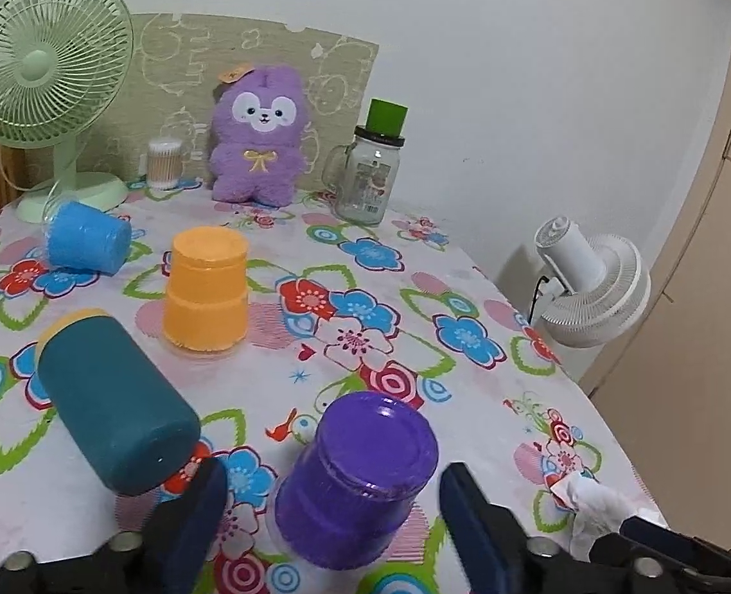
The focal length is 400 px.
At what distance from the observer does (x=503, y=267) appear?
93.7 centimetres

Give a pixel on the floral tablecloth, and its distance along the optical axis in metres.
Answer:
(455, 312), 0.439 metres

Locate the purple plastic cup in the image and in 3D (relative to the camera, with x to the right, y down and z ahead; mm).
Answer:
(356, 479), at (-3, 69, 138)

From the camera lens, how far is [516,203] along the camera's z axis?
840mm

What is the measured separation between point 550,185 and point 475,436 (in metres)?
0.763

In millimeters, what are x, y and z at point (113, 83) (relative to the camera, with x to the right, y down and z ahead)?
(-273, -260, 336)

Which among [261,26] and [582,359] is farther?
[582,359]

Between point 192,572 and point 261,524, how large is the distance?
0.129 m

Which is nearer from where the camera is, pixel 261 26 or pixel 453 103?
pixel 261 26

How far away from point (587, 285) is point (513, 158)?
307 millimetres

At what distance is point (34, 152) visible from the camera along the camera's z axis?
449 mm

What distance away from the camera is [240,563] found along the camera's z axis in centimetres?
15.7

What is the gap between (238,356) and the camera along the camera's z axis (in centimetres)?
28.6

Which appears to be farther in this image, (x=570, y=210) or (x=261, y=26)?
(x=570, y=210)

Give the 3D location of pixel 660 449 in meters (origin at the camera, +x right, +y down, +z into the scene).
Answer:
(0.960, 0.428, 0.929)

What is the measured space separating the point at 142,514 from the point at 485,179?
0.812 metres

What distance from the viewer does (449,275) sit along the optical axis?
0.519 meters

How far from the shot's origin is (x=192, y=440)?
0.599ft

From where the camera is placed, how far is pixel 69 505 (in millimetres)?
145
